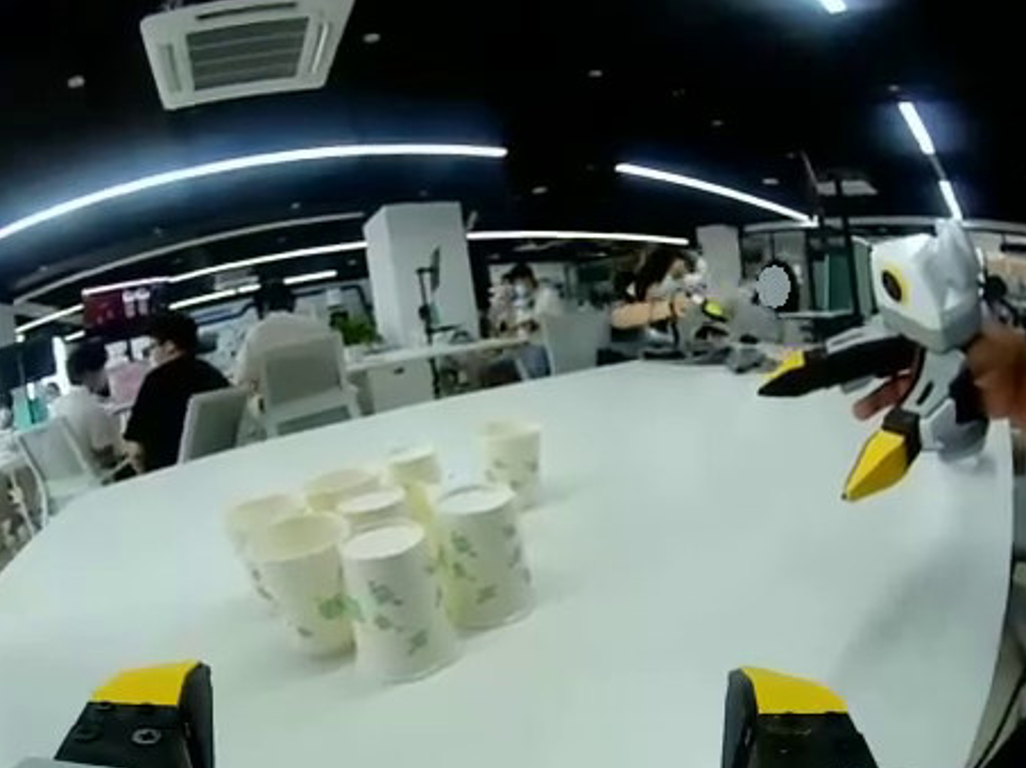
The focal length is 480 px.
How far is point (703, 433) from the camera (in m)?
0.659
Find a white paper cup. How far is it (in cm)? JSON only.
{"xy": [406, 635], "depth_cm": 26.9}
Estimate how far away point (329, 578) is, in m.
0.284
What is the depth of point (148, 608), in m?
0.368
